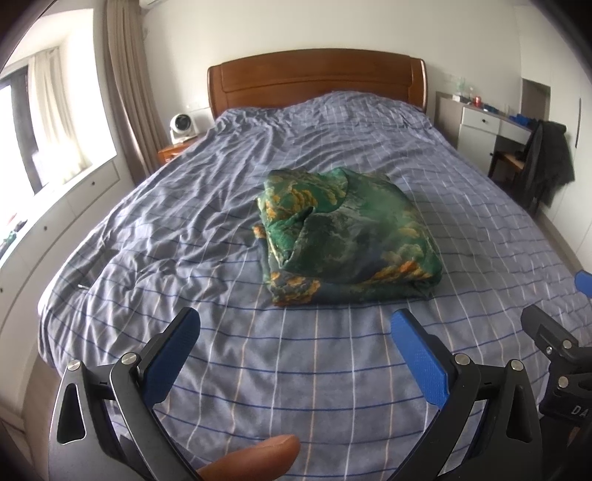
- closer to camera (the folded green garment seen at x=348, y=237 vs the bed seen at x=155, y=229): folded green garment
- true distance the folded green garment seen at x=348, y=237 to the bed seen at x=155, y=229 (inches): 19
- depth to pixel x=143, y=256 (inches): 18
- pixel x=387, y=91 observed depth (inches): 55
